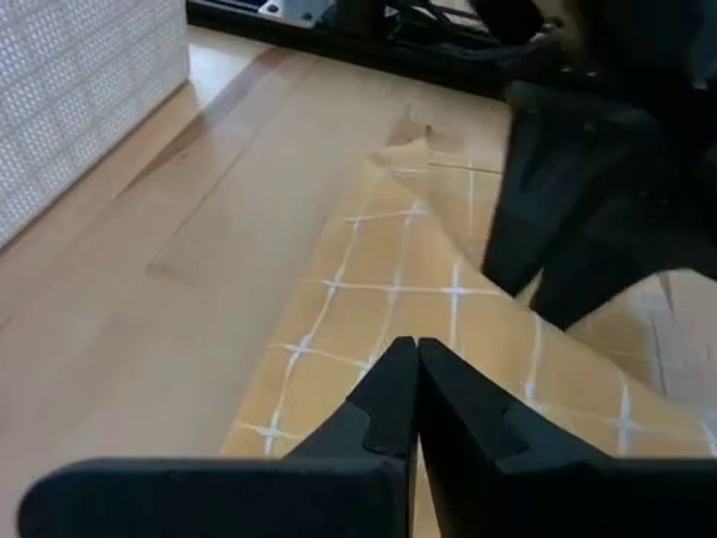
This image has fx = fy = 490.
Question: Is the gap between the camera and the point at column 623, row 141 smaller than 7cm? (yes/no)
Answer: no

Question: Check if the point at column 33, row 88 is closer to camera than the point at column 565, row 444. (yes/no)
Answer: no

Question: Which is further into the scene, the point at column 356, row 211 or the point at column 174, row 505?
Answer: the point at column 356, row 211

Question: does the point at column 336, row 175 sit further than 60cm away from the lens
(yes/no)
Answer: no

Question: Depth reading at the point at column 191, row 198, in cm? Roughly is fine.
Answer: about 29cm

